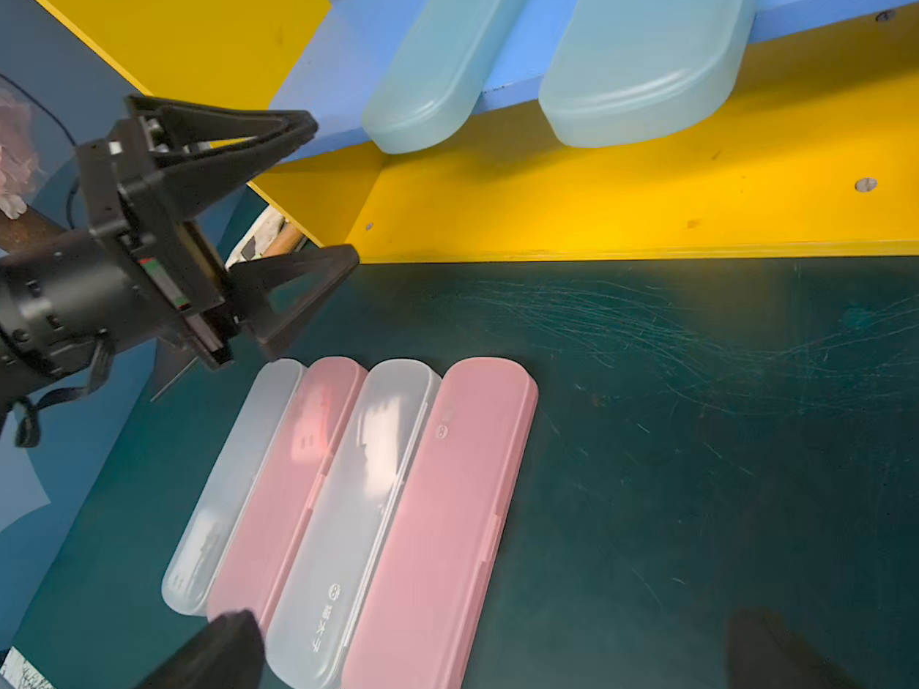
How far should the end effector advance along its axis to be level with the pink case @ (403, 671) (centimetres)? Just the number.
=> 12
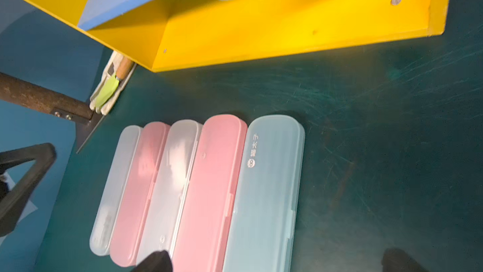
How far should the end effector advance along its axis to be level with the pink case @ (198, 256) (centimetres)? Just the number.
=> 12
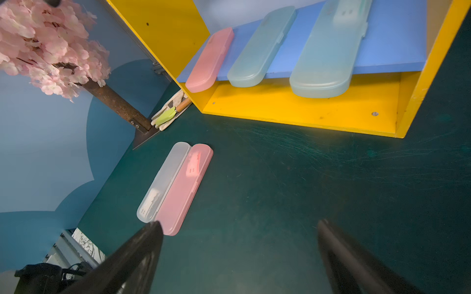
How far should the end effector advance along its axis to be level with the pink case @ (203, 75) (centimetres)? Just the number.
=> 33
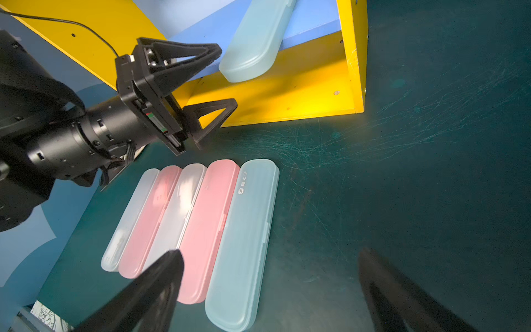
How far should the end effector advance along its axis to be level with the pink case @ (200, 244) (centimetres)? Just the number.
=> 15
